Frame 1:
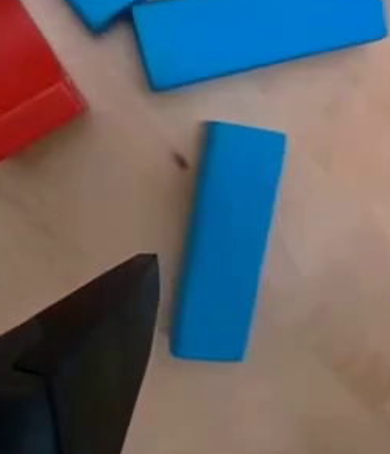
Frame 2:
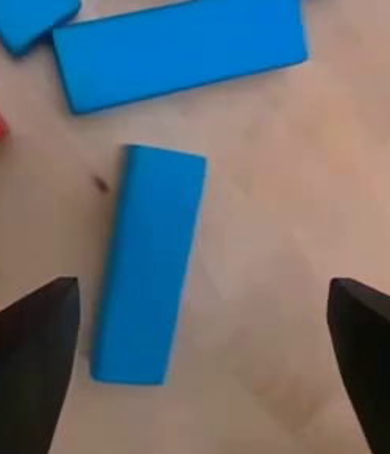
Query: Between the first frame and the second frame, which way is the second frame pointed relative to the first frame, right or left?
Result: right
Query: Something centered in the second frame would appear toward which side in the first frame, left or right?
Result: right
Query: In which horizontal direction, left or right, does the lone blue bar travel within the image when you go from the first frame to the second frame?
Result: left
